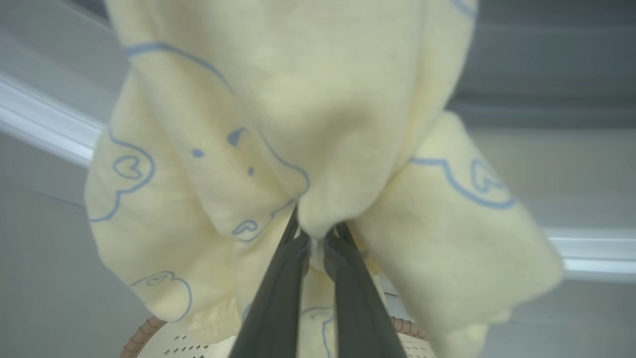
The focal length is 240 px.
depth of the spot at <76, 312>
~0.260 m
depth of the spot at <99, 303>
~0.271 m
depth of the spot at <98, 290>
~0.274 m
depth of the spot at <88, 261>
~0.280 m
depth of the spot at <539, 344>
~0.304 m
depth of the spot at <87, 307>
~0.265 m
